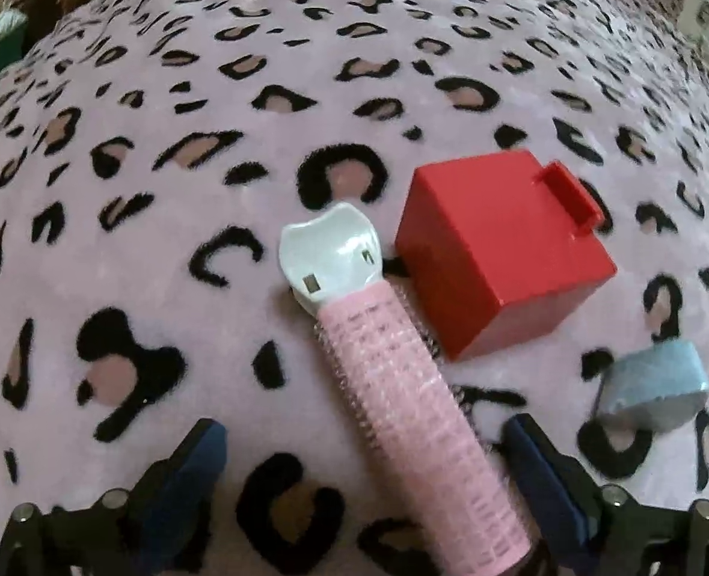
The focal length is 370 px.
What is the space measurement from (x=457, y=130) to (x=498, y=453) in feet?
0.46

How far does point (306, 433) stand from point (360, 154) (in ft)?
0.36

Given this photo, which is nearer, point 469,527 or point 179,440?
point 469,527

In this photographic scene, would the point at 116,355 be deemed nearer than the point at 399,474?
No

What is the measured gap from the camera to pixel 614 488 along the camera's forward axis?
6.1cm

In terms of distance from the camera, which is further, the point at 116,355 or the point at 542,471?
the point at 116,355

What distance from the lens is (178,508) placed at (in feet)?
0.23

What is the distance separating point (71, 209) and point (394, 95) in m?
0.17

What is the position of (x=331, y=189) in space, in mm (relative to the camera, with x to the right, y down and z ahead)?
(-9, -38, 138)

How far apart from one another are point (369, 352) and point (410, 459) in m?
0.03

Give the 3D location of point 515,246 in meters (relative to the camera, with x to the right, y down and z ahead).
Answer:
(0.041, -0.011, 0.087)

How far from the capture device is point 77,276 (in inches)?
4.61

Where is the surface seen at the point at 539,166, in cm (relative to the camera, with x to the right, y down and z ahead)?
(5.8, -4.0, 10.3)

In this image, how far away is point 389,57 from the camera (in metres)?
0.19

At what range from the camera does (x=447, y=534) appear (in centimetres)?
6.9

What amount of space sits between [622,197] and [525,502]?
6.05 inches

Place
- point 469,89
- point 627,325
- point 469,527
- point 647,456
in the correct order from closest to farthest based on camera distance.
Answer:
point 469,527 → point 647,456 → point 627,325 → point 469,89

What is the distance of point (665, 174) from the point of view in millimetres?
166

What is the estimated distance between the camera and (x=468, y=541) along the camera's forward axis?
67 mm

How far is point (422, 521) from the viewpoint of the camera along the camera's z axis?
0.240 ft

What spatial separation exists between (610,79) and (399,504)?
1.156 ft

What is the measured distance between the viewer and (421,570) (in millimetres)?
80

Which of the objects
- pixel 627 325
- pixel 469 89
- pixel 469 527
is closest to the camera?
pixel 469 527
